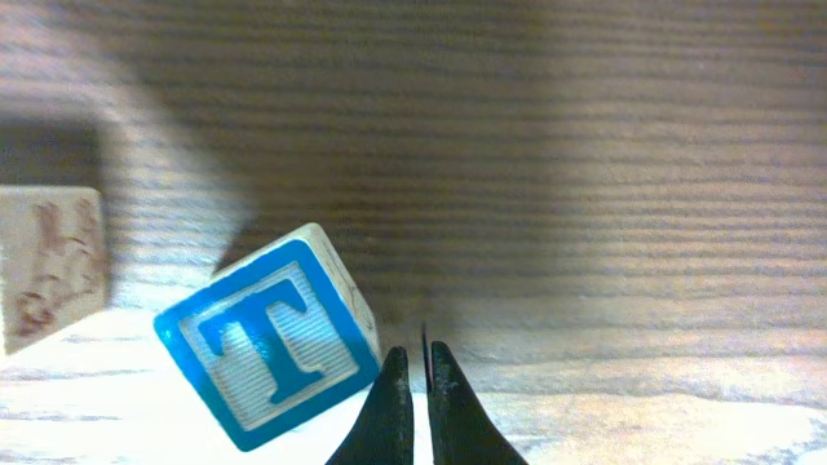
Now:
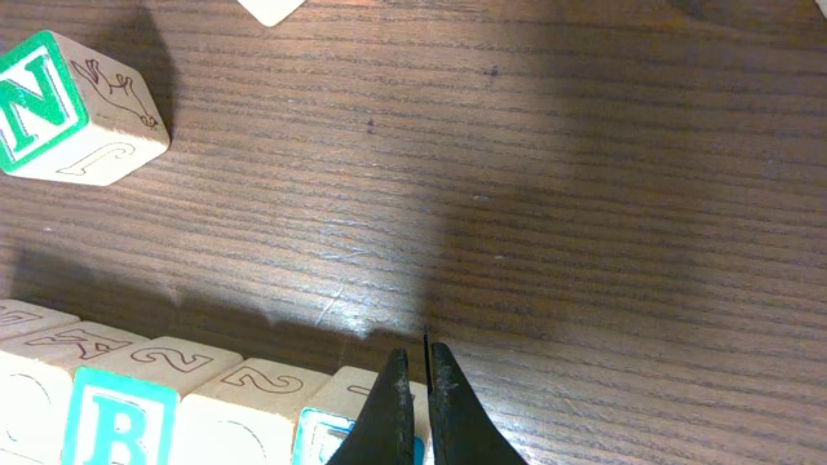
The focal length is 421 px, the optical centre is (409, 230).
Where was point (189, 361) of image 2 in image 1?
out of view
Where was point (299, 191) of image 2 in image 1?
out of view
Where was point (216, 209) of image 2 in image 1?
out of view
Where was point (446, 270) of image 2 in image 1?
[223, 25]
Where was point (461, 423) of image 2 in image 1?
on the gripper
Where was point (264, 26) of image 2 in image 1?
out of view
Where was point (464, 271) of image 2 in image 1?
[247, 24]
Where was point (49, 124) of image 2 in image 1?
out of view
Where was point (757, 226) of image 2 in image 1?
out of view
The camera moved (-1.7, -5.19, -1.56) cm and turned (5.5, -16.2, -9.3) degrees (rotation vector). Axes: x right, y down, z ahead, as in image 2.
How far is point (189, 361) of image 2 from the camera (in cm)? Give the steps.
Match in image 1: out of view, so can't triangulate
Depth ≈ 11.8 cm
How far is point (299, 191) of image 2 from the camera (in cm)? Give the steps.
Match in image 1: out of view, so can't triangulate
Depth ≈ 12.7 cm
